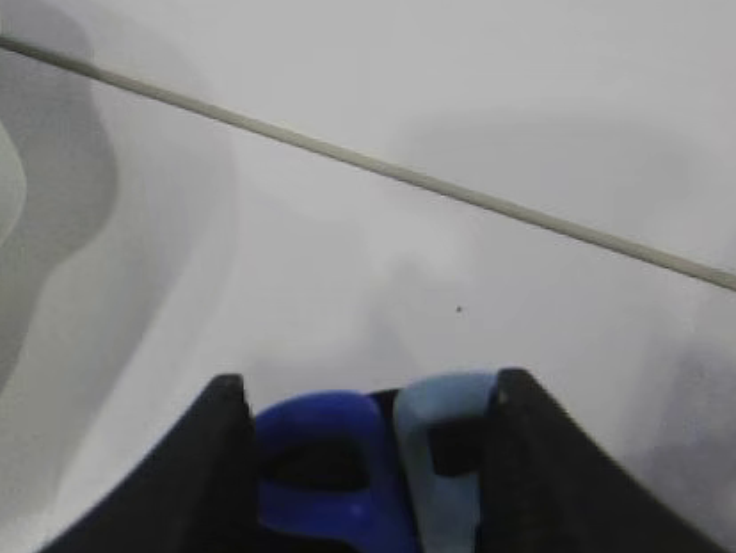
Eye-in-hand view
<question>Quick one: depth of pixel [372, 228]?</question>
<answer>28.0 cm.</answer>
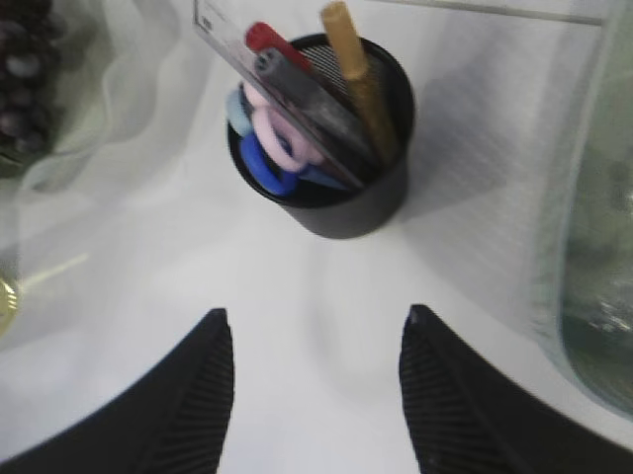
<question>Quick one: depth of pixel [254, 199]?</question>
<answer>31.8 cm.</answer>
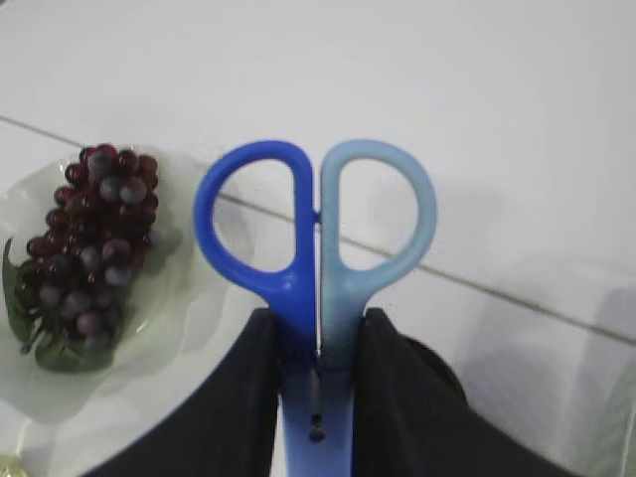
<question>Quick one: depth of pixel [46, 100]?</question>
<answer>54.7 cm.</answer>
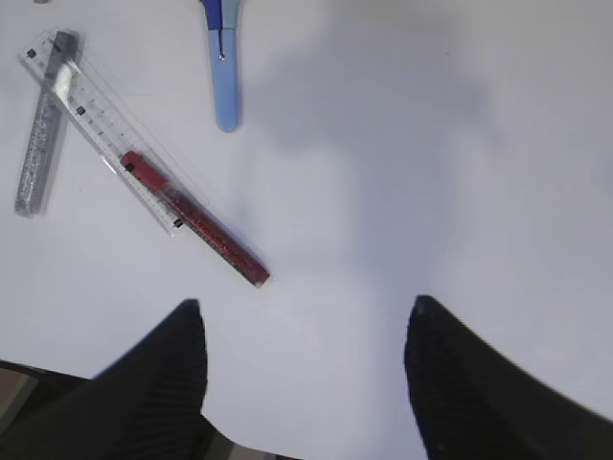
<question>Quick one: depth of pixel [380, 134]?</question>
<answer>32.7 cm.</answer>
